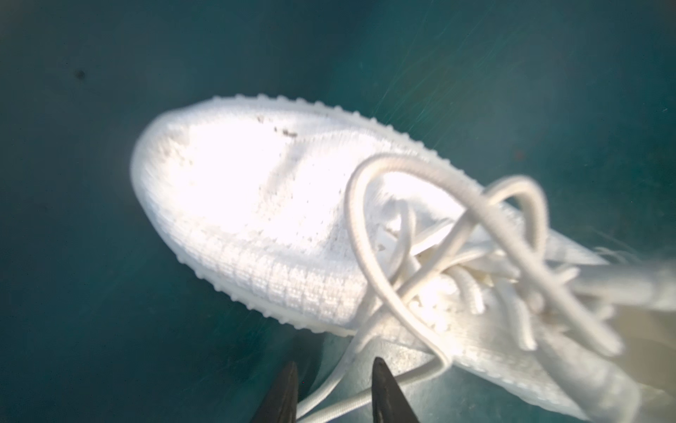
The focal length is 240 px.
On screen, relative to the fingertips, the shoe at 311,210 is higher.
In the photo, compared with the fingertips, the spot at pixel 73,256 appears higher.
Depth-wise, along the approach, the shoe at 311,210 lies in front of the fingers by 25 millimetres.
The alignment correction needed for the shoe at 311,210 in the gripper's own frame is 8 millimetres to the left and 52 millimetres up.
